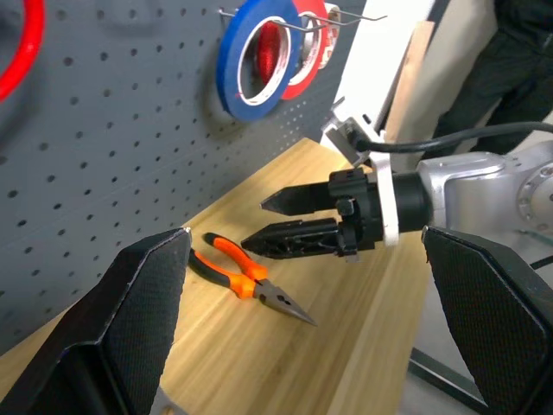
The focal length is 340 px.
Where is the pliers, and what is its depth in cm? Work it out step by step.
Location: (248, 284)
Endpoints: (247, 298), (265, 266)
Span in pixels = √((265 − 247)² + (298 − 266)²) = 37 px
Real span ≈ 3.9 cm
Distance from the camera = focal length × real span ÷ span in pixels = 340 × 3.9 ÷ 37 = 35.8 cm
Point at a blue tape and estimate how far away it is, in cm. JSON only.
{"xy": [254, 12], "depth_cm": 27.3}
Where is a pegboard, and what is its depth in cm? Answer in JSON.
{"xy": [119, 142], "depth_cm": 25.6}
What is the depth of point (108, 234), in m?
0.295
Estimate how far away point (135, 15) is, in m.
0.216
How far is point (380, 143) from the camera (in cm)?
22.7
